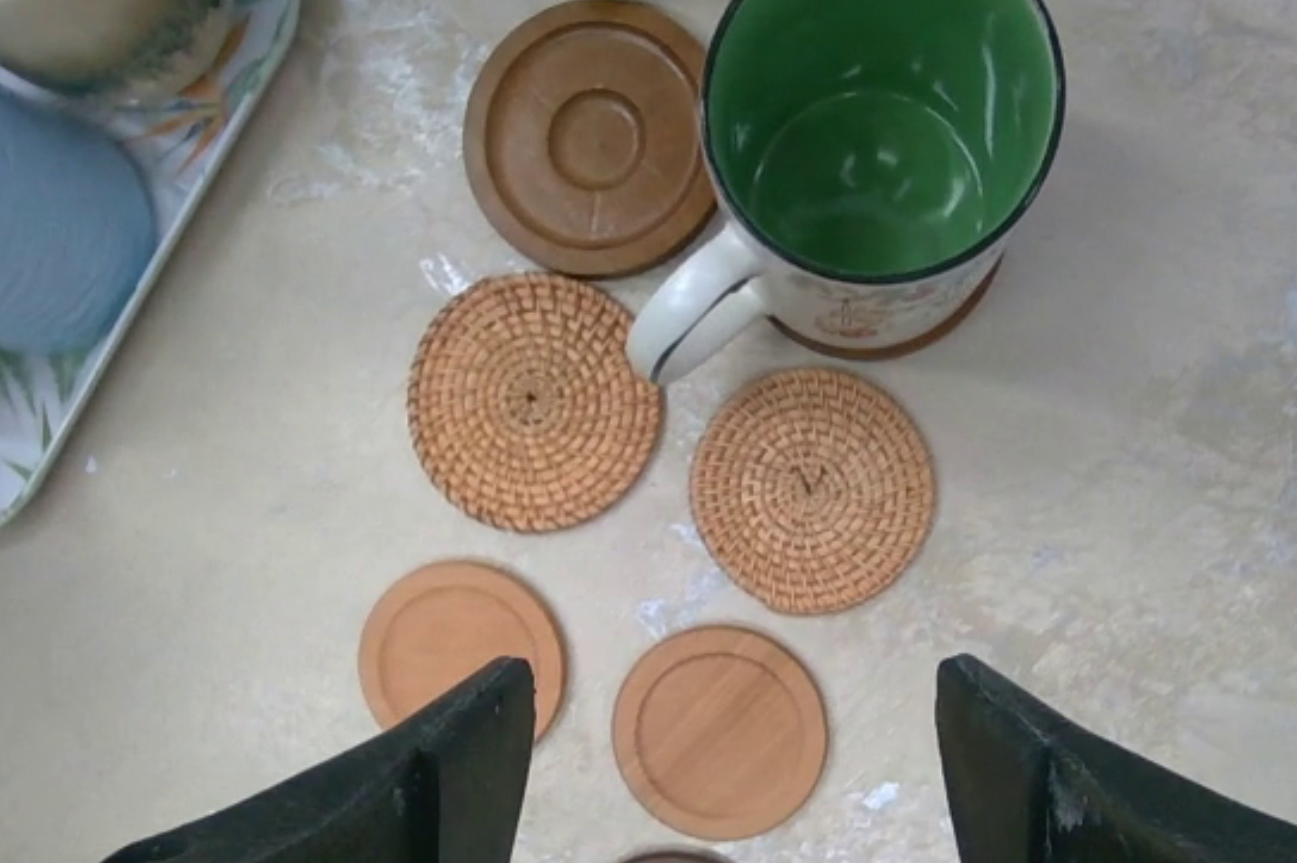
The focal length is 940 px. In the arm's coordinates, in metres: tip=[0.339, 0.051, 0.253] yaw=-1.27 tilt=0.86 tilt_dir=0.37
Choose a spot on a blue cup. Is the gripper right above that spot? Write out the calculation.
Blue cup: pixel (60, 232)
Spot straight below the gripper: (788, 592)
Gap right in the image ≈ -0.272 m
Gap up in the image ≈ 0.140 m
Image right, in the arm's axes = (cos(yaw), sin(yaw)) = (cos(-1.27), sin(-1.27)) = (0.296, -0.955)
Image up, in the arm's axes = (-sin(yaw), cos(yaw)) = (0.955, 0.296)
Move = gap right × image right + gap up × image up = -0.272 × (0.296, -0.955) + 0.140 × (0.955, 0.296) = (0.053, 0.301) m
Target = tip + move = (0.339, 0.051) + (0.053, 0.301) = (0.392, 0.352) m
Length of the move = √(0.053² + 0.301²) = 0.306 m
Lined up (within 0.02 m)? 0.306 ≥ 0.02, so no
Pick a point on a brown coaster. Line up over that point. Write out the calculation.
Brown coaster: pixel (530, 416)
Spot straight below the gripper: (788, 592)
Gap right in the image ≈ -0.106 m
Gap up in the image ≈ 0.074 m
Image right, in the arm's axes = (cos(yaw), sin(yaw)) = (cos(-1.27), sin(-1.27)) = (0.296, -0.955)
Image up, in the arm's axes = (-sin(yaw), cos(yaw)) = (0.955, 0.296)
Move = gap right × image right + gap up × image up = -0.106 × (0.296, -0.955) + 0.074 × (0.955, 0.296) = (0.039, 0.123) m
Target = tip + move = (0.339, 0.051) + (0.039, 0.123) = (0.378, 0.174) m
Length of the move = √(0.039² + 0.123²) = 0.129 m
Lined up before moving (within 0.02 m)? 0.129 ≥ 0.02, so no
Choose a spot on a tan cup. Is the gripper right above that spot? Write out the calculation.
Tan cup: pixel (129, 46)
Spot straight below the gripper: (788, 592)
Gap right in the image ≈ -0.235 m
Gap up in the image ≈ 0.202 m
Image right, in the arm's axes = (cos(yaw), sin(yaw)) = (cos(-1.27), sin(-1.27)) = (0.296, -0.955)
Image up, in the arm's axes = (-sin(yaw), cos(yaw)) = (0.955, 0.296)
Move = gap right × image right + gap up × image up = -0.235 × (0.296, -0.955) + 0.202 × (0.955, 0.296) = (0.123, 0.284) m
Target = tip + move = (0.339, 0.051) + (0.123, 0.284) = (0.462, 0.335) m
Length of the move = √(0.123² + 0.284²) = 0.309 m
Lined up (within 0.02 m)? 0.309 ≥ 0.02, so no
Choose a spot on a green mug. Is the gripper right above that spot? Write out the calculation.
Green mug: pixel (880, 120)
Spot straight below the gripper: (788, 592)
Gap right in the image ≈ 0.036 m
Gap up in the image ≈ 0.178 m
Image right, in the arm's axes = (cos(yaw), sin(yaw)) = (cos(-1.27), sin(-1.27)) = (0.296, -0.955)
Image up, in the arm's axes = (-sin(yaw), cos(yaw)) = (0.955, 0.296)
Move = gap right × image right + gap up × image up = 0.036 × (0.296, -0.955) + 0.178 × (0.955, 0.296) = (0.181, 0.018) m
Target = tip + move = (0.339, 0.051) + (0.181, 0.018) = (0.520, 0.069) m
Length of the move = √(0.181² + 0.018²) = 0.182 m
Lined up (within 0.02 m)? 0.182 ≥ 0.02, so no
